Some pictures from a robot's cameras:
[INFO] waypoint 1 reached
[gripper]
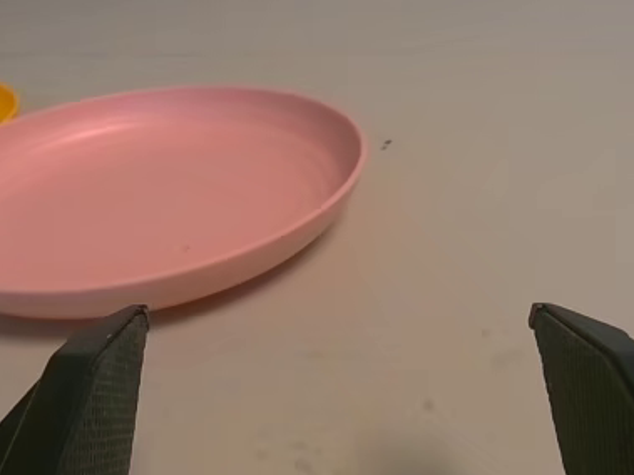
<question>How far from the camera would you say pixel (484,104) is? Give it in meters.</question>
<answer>0.366</answer>
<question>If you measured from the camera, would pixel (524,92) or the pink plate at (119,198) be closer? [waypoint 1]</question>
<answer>pink plate at (119,198)</answer>
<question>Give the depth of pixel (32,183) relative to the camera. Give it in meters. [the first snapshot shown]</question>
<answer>0.298</answer>
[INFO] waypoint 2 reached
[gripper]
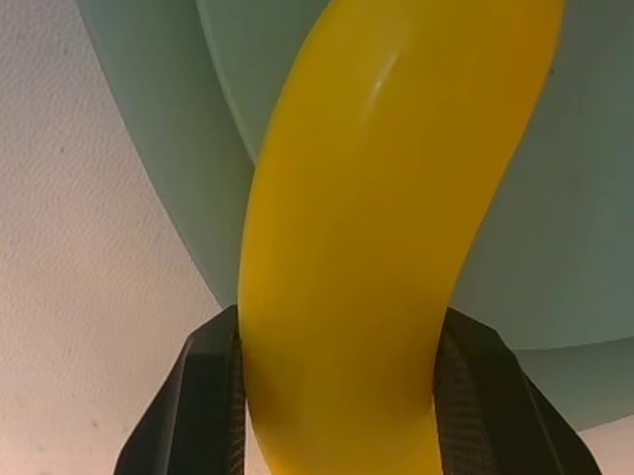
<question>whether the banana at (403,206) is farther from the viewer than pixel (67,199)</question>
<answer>No.</answer>
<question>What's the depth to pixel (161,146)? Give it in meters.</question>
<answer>0.118</answer>
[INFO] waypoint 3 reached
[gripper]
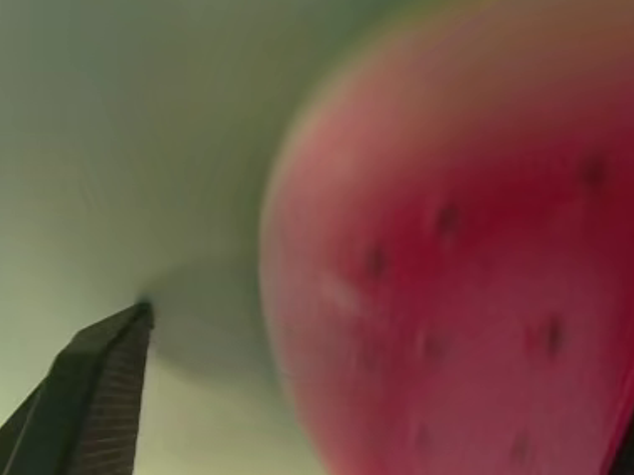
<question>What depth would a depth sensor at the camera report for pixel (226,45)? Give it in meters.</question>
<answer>0.111</answer>
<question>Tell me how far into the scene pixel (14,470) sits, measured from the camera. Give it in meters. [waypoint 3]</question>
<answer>0.078</answer>
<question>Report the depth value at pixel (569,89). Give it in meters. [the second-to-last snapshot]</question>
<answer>0.126</answer>
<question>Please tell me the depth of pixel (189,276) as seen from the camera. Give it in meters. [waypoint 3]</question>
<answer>0.129</answer>
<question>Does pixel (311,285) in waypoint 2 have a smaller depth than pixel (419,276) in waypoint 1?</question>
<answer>Yes.</answer>
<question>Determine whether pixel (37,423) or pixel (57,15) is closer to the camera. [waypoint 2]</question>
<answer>pixel (57,15)</answer>
